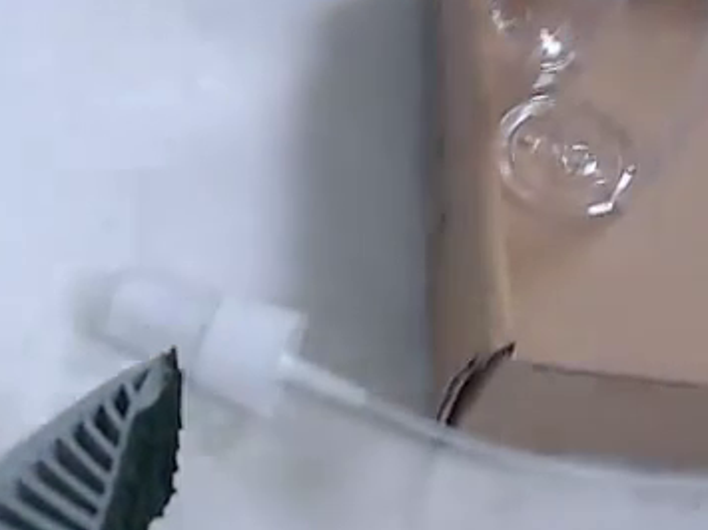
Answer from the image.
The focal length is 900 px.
What is the distance between the camera and the point at (268, 489) (millimeters)? A rough figure will do. Answer in JSON. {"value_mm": 205}
So is the point at (365, 445) further from the camera than 100mm, would you say? Answer in JSON. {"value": true}
How far off is the point at (555, 491) from whoever took this picture (millimeters)? A rough figure will do. Answer in JSON. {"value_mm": 216}
Let me know the depth of the point at (14, 190). Report lengths in millimeters. A rough figure will do. Answer in JSON. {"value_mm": 230}
Depth ordering question: the point at (304, 377) in front of the point at (523, 208) relative to the camera? Answer in JSON. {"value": true}
